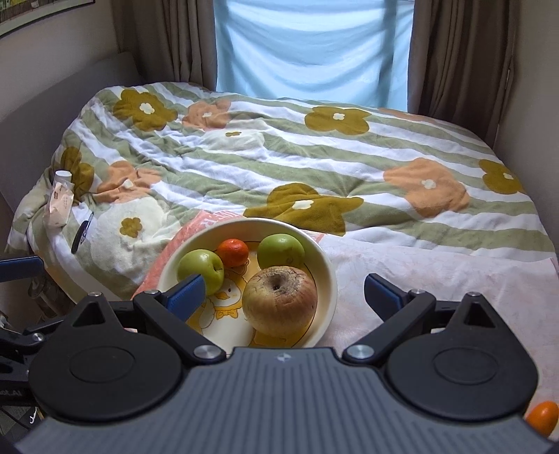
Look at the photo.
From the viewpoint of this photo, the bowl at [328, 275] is 28.2 cm away.
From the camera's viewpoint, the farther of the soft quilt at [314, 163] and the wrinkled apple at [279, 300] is the soft quilt.
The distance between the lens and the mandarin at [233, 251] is 30.9 cm.
